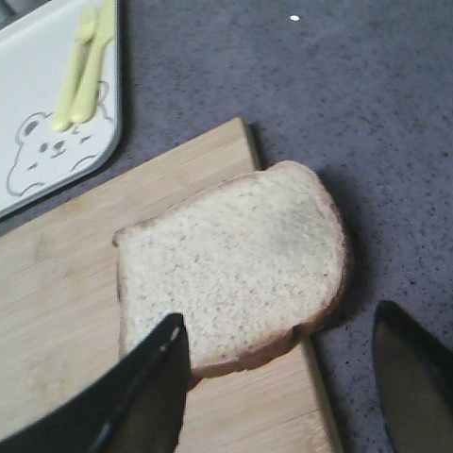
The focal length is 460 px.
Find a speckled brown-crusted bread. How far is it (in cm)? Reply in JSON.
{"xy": [247, 257], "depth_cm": 25.5}
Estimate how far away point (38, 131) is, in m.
0.44
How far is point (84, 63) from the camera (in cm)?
45.3
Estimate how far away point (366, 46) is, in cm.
33.0
